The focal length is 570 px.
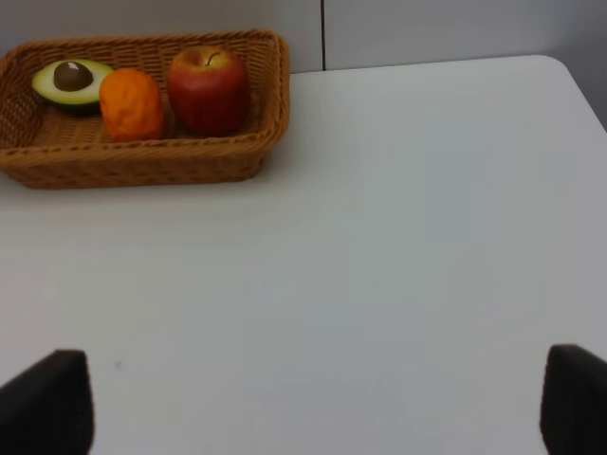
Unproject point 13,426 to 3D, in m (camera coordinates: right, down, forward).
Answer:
(-0.045, 0.030, 0.089)

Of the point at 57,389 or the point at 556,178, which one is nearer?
the point at 57,389

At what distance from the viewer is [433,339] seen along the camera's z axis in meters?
0.42

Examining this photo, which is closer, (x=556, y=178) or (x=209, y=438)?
(x=209, y=438)

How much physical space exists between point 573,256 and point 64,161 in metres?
0.43

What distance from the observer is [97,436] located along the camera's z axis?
0.39 metres

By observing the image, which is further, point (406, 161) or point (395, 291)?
point (406, 161)

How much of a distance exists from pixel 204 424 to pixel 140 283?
0.457 feet

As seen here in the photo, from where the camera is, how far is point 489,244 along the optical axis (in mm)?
481

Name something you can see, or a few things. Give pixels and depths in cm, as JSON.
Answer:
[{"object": "light basket", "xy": [141, 160], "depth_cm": 50.4}]

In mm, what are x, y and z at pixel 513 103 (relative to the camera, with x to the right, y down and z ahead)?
(226, -136, 615)

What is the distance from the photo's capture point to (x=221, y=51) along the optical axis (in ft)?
1.81

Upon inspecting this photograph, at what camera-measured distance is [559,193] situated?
1.703 feet

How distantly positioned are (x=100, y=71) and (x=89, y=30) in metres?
0.06

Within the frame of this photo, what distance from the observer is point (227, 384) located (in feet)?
1.33

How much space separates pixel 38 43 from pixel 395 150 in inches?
15.44

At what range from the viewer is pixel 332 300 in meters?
0.45

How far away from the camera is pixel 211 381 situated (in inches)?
16.06
